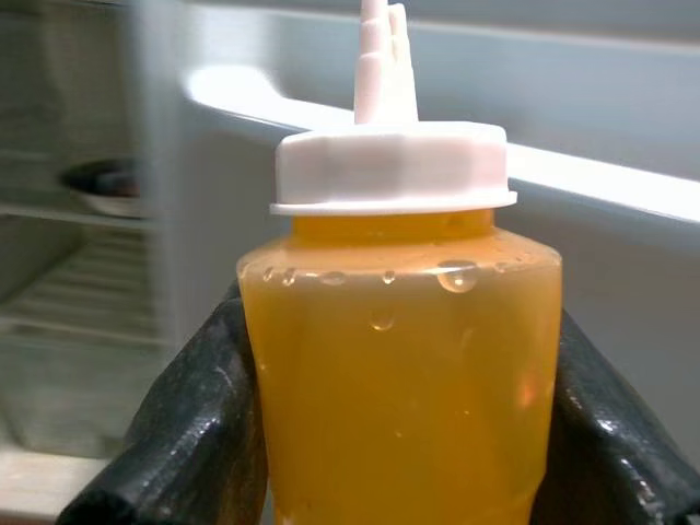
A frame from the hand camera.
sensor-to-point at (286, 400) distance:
63mm
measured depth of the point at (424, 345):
56mm
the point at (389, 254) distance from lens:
59mm
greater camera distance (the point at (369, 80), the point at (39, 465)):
The point at (39, 465)
